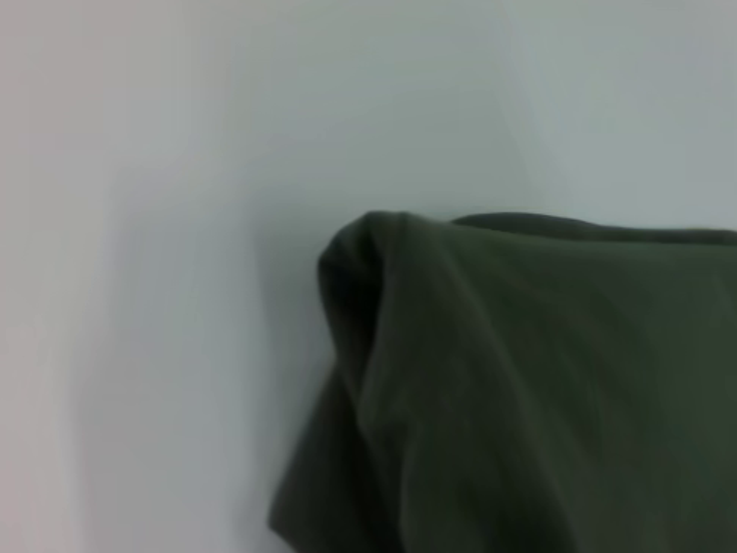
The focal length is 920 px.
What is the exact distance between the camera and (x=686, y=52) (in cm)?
39.6

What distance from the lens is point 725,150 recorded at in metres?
0.38

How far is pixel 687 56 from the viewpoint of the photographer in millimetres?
395

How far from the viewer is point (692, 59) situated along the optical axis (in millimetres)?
396

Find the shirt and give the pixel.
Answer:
(592,440)

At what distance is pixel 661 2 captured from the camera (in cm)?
40.4

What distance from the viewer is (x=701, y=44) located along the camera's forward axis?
40.4 centimetres

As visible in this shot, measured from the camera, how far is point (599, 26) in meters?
0.38

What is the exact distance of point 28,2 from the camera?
258 mm
